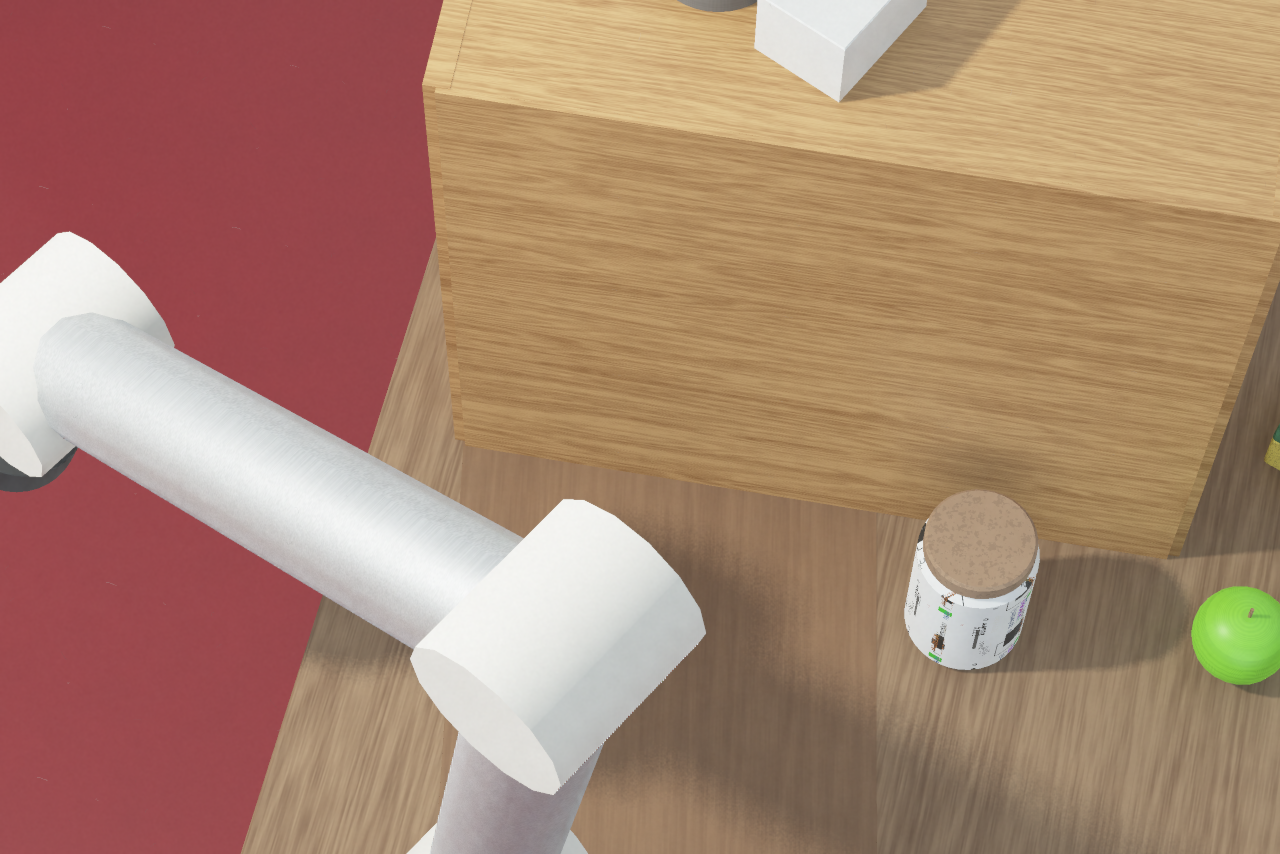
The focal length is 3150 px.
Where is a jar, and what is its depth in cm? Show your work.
Pixel: (972, 579)
Endpoints: (913, 567), (1031, 591)
Size in the image = sqrt((1031 - 913)^2 + (591 - 567)^2) = 120 px
Physical size: about 7.5 cm
Depth = focal length * physical size / size in the image = 3150 * 7.5 / 120 = 196.9 cm
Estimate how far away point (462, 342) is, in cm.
200.4
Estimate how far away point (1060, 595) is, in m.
2.081
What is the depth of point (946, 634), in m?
2.009
